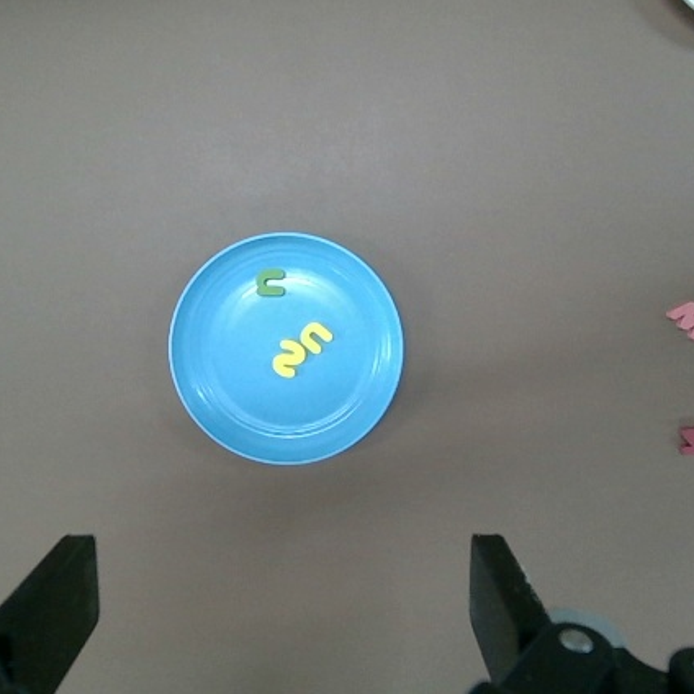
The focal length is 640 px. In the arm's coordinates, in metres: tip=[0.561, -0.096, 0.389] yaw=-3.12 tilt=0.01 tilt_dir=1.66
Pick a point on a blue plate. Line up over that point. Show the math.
Blue plate: at (216, 398)
Where the gripper would land: (314, 334)
Gap right in the image ≈ -0.085 m
Gap up in the image ≈ -0.053 m
Image right, in the arm's axes = (cos(yaw), sin(yaw)) = (cos(-3.12), sin(-3.12)) = (-1.000, -0.022)
Image up, in the arm's axes = (-sin(yaw), cos(yaw)) = (0.022, -1.000)
Move = gap right × image right + gap up × image up = -0.085 × (-1.000, -0.022) + (-0.053) × (0.022, -1.000) = (0.084, 0.055) m
New position = tip + move = (0.561, -0.096) + (0.084, 0.055) = (0.645, -0.041) m
Length of the move = √(0.084² + 0.055²) = 0.100 m
Lined up to begin with (within 0.02 m)? 0.100 ≥ 0.02, so no
